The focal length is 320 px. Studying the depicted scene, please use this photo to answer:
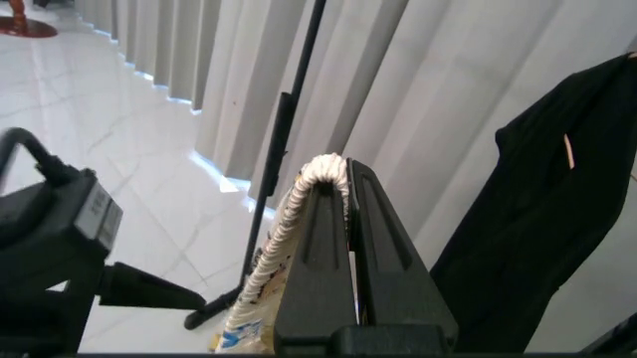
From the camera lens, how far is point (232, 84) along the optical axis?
4.559ft

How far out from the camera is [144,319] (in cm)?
92.9

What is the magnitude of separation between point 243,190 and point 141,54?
1323 millimetres

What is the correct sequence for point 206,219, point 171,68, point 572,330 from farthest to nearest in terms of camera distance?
point 171,68 → point 206,219 → point 572,330

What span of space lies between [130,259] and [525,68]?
131.5cm

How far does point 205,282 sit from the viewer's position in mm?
1078

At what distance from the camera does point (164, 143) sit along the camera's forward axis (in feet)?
5.248

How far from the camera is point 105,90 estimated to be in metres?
1.802

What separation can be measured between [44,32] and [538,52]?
9.152 feet

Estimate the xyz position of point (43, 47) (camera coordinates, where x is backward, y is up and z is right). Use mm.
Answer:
(-2015, 843, -1736)

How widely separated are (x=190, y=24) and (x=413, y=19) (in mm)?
1319

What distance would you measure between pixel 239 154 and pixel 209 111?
0.865 feet

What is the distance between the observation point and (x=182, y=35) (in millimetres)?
1810

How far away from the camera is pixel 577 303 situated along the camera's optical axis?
3.022 feet

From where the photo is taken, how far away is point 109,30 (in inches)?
91.13

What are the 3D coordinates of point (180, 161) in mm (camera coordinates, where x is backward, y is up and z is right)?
(-1527, 86, -646)

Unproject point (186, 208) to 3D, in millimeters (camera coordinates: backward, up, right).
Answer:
(-1314, -118, -531)

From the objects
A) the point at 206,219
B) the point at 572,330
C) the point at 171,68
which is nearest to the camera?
the point at 572,330

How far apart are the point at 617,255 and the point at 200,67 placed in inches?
76.46

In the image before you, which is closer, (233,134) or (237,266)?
(237,266)

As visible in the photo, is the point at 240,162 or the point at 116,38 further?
the point at 116,38

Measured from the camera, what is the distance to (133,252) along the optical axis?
1.085 meters

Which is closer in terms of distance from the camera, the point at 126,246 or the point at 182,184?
the point at 126,246
